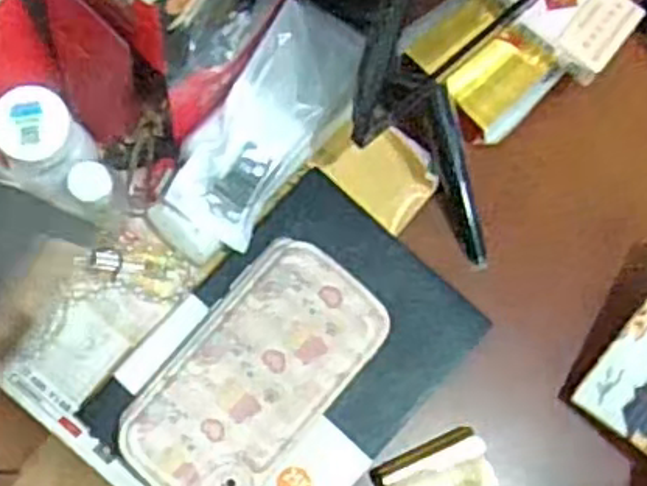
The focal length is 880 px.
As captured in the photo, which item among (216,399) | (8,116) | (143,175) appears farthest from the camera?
(143,175)

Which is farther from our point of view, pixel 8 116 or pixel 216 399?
pixel 216 399

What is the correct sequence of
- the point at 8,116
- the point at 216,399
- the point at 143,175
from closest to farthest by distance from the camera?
1. the point at 8,116
2. the point at 216,399
3. the point at 143,175

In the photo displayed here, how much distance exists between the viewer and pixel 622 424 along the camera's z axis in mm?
520

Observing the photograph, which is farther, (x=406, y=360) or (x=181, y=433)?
(x=406, y=360)

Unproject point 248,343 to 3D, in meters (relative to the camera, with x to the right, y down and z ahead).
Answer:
(-0.043, 0.057, 0.495)

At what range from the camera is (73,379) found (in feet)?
1.679

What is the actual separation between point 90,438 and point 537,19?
0.370m

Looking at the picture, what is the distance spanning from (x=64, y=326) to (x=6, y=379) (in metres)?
0.046

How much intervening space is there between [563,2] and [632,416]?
25.1 cm

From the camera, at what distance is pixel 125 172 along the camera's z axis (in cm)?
54.8

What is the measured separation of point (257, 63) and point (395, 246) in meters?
0.138

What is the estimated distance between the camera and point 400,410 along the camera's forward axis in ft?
1.714

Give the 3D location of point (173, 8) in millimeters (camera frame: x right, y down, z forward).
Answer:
(-68, -104, 396)

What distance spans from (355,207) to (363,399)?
118mm

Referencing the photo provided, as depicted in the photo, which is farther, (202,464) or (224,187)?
(224,187)

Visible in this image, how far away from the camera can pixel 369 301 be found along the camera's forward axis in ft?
1.672

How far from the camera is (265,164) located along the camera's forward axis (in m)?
0.531

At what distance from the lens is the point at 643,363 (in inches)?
20.53

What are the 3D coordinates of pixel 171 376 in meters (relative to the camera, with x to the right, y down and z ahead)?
(-0.086, 0.075, 0.487)

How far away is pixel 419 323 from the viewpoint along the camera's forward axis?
0.536 meters

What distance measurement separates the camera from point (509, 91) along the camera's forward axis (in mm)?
568
